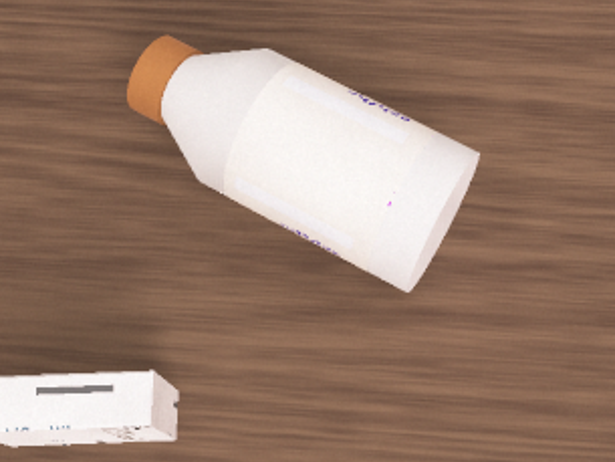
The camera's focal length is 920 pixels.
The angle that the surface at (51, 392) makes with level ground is 0 deg.
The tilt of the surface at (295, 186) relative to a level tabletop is 45 deg.
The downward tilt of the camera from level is 71 deg.
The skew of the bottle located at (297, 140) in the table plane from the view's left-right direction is 30 deg.
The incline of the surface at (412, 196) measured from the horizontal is 13 deg.
